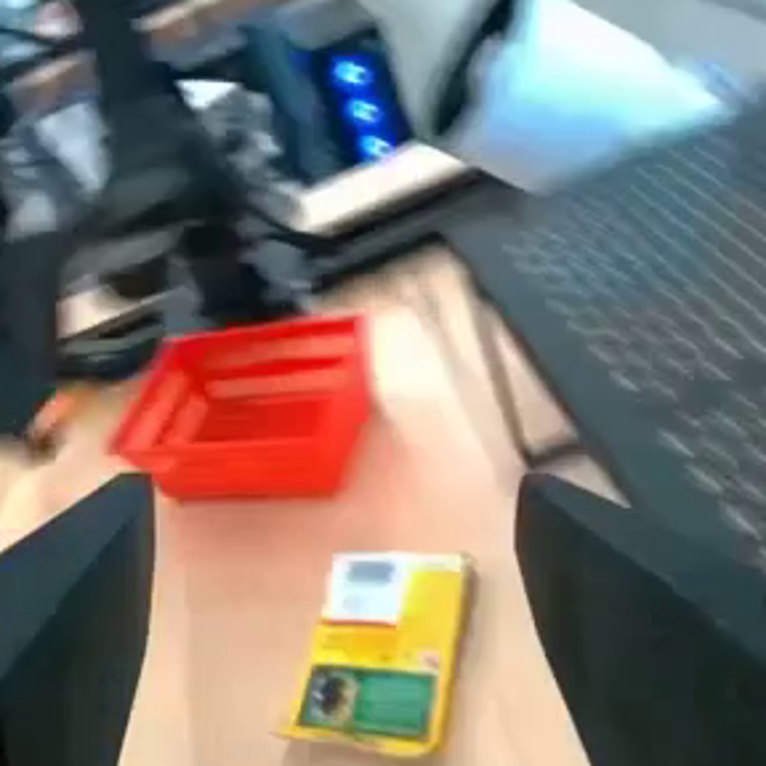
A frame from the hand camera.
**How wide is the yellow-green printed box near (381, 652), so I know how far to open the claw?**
About 7 cm.

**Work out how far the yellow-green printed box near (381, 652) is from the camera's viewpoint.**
About 40 cm.

